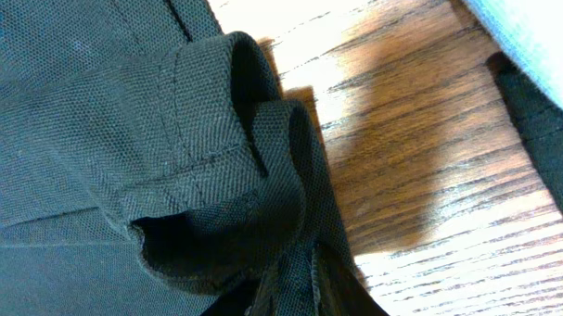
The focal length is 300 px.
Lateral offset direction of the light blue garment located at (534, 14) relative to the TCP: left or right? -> Right
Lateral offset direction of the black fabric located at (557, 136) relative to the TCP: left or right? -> Right
